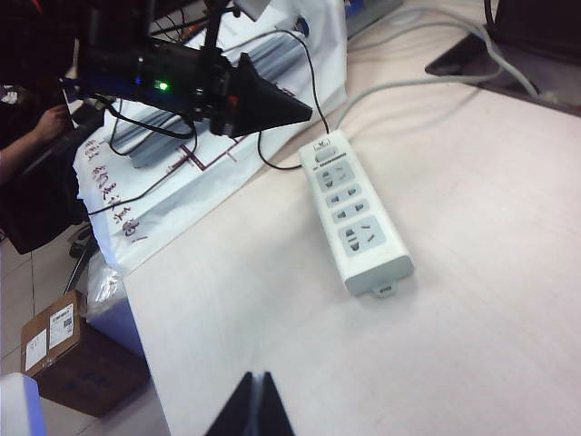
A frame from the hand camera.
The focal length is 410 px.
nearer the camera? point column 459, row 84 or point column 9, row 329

point column 459, row 84

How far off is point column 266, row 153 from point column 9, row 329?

189.6 cm

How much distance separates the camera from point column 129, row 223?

53.7 cm

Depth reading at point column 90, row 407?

127.3 cm

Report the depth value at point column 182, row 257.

47.5 cm

